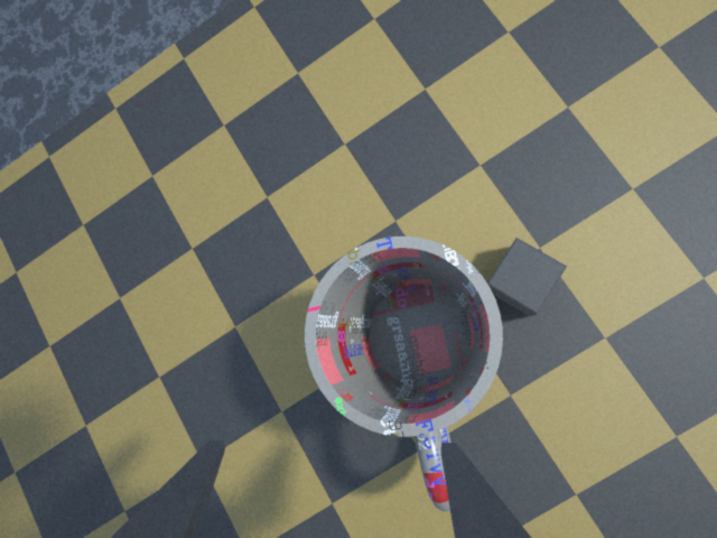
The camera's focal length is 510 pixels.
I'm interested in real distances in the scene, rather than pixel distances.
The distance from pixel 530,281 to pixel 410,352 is 7.3 centimeters.
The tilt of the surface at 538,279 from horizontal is 0 deg.
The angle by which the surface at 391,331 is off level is 0 deg.
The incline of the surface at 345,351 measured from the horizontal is 87 deg.
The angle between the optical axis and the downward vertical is 13 deg.
